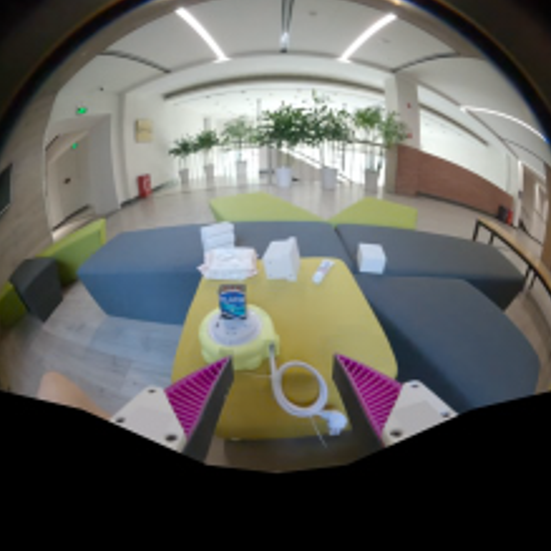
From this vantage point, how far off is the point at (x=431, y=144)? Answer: I'd say 458.0 centimeters.
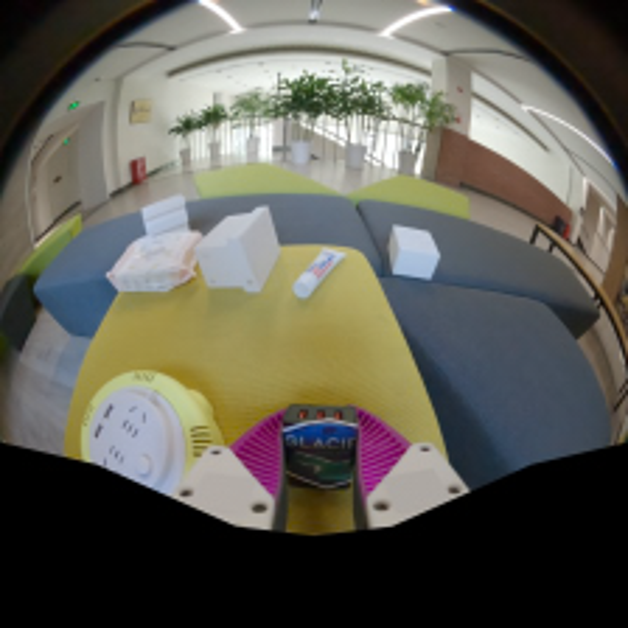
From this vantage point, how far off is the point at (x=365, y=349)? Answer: I'd say 28.6 centimeters.
